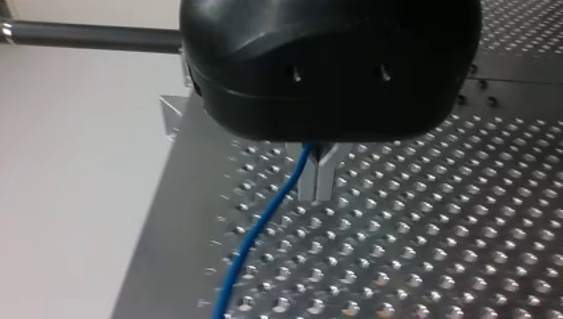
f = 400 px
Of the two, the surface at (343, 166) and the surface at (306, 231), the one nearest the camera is the surface at (306, 231).
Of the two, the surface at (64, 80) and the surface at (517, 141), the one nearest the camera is the surface at (517, 141).
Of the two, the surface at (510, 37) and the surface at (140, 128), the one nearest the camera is the surface at (140, 128).
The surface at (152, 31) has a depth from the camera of 51 centimetres.
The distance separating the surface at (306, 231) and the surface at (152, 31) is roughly 37 centimetres.
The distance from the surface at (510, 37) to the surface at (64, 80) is 51 centimetres.
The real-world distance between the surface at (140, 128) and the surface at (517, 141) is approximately 33 centimetres.
